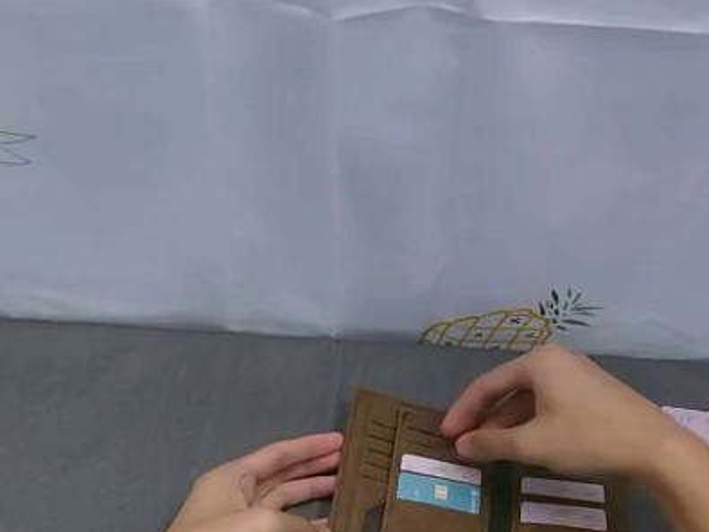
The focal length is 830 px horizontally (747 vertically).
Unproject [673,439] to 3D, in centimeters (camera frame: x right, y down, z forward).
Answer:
(16.4, 9.7, 40.9)

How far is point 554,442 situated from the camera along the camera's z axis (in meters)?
0.432

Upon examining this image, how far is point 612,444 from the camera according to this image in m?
0.412

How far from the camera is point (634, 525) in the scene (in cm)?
49.6

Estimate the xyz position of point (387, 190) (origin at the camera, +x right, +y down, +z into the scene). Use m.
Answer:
(0.020, -0.048, 0.512)

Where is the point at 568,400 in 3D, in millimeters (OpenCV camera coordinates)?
(115, 80, 435)

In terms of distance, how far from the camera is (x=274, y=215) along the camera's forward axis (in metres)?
0.531

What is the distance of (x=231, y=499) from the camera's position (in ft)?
1.442

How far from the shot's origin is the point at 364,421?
21.07 inches

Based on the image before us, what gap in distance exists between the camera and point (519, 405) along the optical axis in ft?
1.782

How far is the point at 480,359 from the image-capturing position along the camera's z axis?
633 mm

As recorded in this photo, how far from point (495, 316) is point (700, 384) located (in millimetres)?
163

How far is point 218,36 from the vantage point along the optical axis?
441mm
